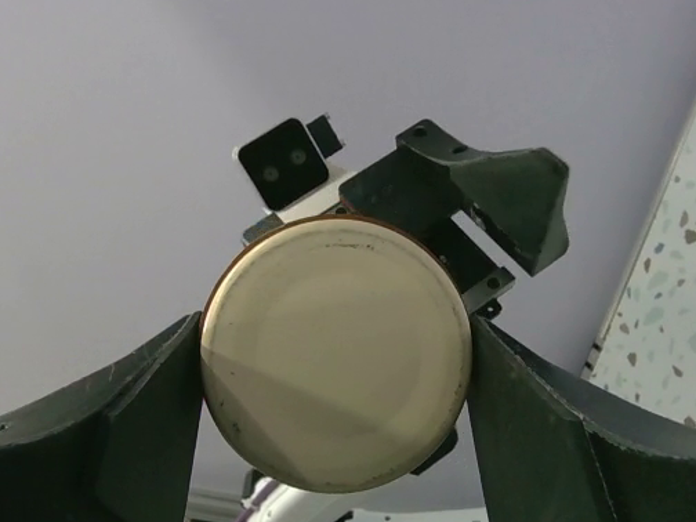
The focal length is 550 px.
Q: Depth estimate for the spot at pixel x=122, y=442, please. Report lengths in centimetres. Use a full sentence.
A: The estimated depth of the spot at pixel x=122, y=442 from the camera is 9.1 centimetres.
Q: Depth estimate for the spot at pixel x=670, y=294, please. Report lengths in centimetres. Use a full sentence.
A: The estimated depth of the spot at pixel x=670, y=294 from the camera is 63.7 centimetres.
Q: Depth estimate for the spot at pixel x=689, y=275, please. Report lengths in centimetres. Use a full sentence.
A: The estimated depth of the spot at pixel x=689, y=275 from the camera is 61.6 centimetres.
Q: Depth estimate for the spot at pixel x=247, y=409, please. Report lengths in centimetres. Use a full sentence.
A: The estimated depth of the spot at pixel x=247, y=409 from the camera is 12.8 centimetres.
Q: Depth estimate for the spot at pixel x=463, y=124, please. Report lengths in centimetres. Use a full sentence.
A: The estimated depth of the spot at pixel x=463, y=124 from the camera is 69.3 centimetres.
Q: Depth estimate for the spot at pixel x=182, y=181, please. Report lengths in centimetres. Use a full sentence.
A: The estimated depth of the spot at pixel x=182, y=181 from the camera is 67.6 centimetres.
